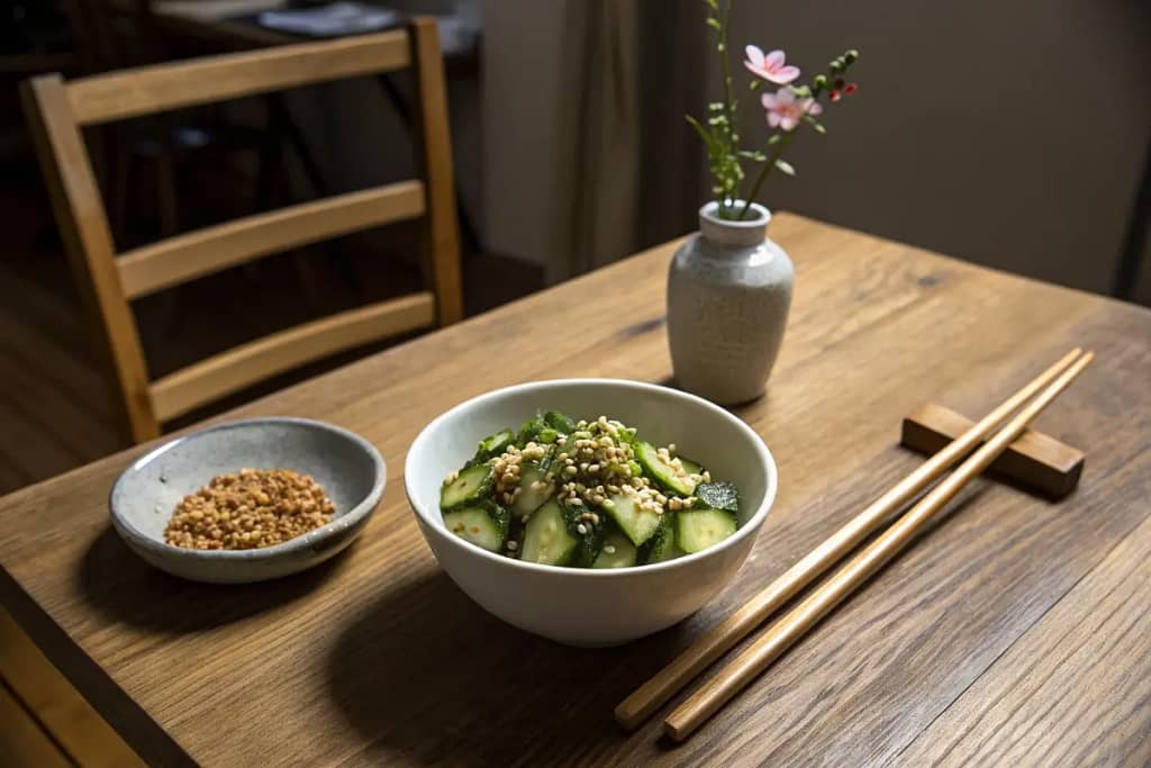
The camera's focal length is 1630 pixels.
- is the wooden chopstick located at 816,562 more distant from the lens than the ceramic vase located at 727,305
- no
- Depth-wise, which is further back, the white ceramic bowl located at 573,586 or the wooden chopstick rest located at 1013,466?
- the wooden chopstick rest
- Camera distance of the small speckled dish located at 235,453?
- 64.2 cm
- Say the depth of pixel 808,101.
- 62.9 cm
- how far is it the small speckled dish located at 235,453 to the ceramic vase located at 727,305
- 20.8 cm
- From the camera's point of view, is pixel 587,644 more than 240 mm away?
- yes
